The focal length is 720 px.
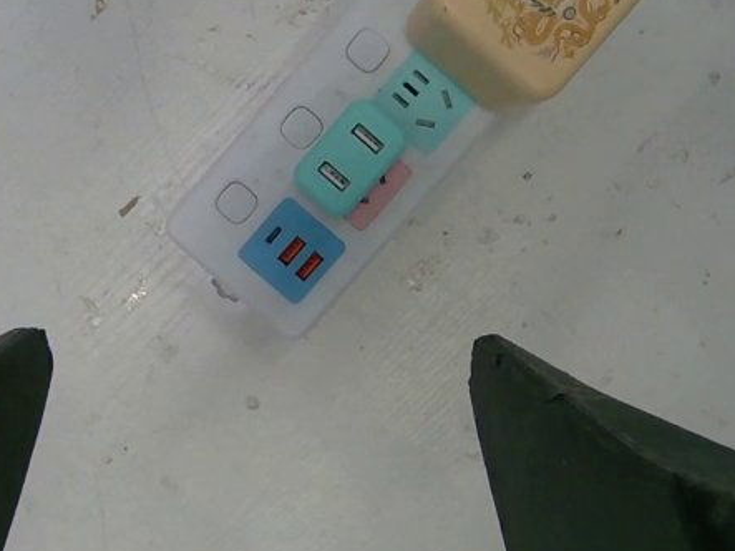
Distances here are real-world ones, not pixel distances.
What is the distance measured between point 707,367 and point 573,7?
0.196 meters

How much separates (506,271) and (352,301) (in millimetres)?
73

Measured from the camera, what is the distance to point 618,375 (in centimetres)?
35.5

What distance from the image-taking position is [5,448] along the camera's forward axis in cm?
12.1

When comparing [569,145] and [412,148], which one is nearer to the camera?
[412,148]

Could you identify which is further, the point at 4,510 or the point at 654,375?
the point at 654,375

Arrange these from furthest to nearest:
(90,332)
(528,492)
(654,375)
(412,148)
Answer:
1. (654,375)
2. (90,332)
3. (412,148)
4. (528,492)

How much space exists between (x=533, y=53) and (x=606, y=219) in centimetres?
12.3

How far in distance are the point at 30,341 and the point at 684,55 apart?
314 millimetres

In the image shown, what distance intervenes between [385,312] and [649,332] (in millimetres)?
124

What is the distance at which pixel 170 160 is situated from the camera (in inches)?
12.87

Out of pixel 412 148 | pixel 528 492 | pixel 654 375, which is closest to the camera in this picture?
pixel 528 492

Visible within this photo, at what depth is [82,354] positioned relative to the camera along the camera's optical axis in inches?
13.14

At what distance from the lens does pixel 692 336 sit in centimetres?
35.6

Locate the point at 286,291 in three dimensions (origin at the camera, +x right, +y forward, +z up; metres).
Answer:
(-0.036, 0.307, -0.007)

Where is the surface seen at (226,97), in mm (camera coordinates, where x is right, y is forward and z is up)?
(-66, 326, 82)

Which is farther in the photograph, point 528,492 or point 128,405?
point 128,405

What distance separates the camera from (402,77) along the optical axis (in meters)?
0.302

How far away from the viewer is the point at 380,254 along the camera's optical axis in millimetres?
340

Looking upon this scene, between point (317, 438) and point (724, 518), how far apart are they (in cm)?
29.1

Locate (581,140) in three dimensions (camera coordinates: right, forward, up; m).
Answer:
(0.097, 0.341, 0.062)

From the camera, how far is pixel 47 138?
321mm

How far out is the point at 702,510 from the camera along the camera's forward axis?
0.071 m
